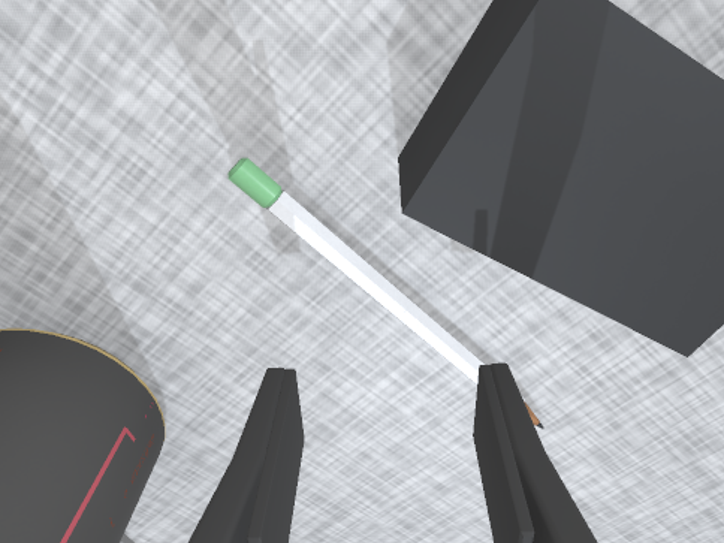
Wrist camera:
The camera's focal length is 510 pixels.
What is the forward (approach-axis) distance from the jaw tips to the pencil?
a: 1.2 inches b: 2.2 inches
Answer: a
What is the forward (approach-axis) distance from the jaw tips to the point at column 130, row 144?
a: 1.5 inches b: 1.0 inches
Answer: a
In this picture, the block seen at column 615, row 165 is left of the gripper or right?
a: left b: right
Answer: b
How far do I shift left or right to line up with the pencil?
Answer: left by 0.4 inches
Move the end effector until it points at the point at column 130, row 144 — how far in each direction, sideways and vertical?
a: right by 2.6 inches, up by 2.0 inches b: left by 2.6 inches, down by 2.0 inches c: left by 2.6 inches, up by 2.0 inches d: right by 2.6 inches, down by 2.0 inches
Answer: c
